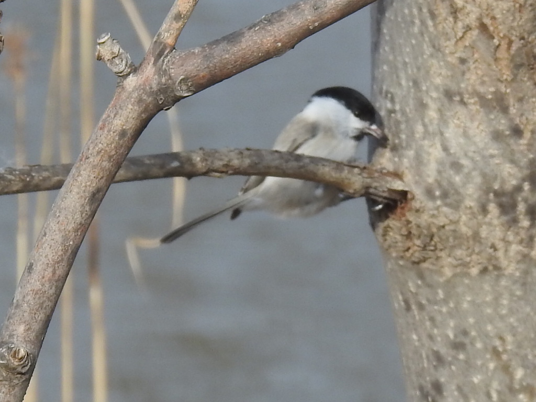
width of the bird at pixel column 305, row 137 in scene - 4 cm
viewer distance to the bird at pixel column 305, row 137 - 60 cm
